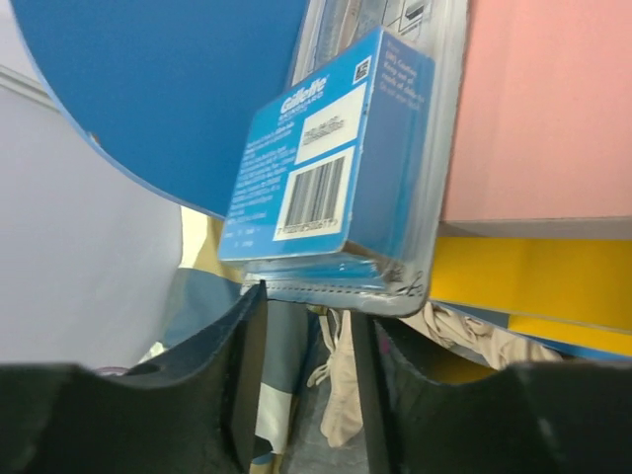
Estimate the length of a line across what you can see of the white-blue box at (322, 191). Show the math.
True span ≈ 7.7 cm
Edges: (304, 279), (354, 43)
Span in pixels = √((354 − 304)² + (279 − 43)²) = 241 px
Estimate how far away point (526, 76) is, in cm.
9.5
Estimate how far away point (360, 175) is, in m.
0.101
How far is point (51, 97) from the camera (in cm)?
15.6
